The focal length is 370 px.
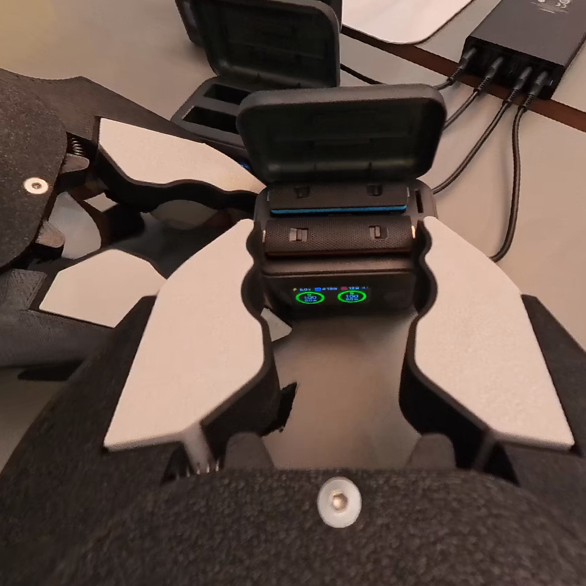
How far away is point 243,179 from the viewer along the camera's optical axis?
0.17 m

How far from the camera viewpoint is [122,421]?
0.07 metres

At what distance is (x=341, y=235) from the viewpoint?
0.14 meters

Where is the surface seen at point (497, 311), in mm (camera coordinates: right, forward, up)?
(49, 81, -4)

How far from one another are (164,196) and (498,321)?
0.14 metres

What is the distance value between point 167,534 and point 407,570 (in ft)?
0.10

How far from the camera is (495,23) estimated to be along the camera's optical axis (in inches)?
8.67

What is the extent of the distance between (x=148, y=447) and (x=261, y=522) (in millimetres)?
25

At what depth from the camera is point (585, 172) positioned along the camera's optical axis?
19.1 centimetres

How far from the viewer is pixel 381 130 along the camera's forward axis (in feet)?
0.41

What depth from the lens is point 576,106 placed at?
212 mm

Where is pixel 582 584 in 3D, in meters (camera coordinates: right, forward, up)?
(0.034, 0.043, -0.033)

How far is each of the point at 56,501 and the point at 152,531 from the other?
18 millimetres

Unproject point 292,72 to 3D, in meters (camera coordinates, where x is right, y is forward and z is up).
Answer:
(0.001, 0.185, 0.120)

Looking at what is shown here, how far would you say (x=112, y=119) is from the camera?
14.8cm

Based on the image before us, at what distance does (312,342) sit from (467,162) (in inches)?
5.39

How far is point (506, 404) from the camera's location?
0.07m
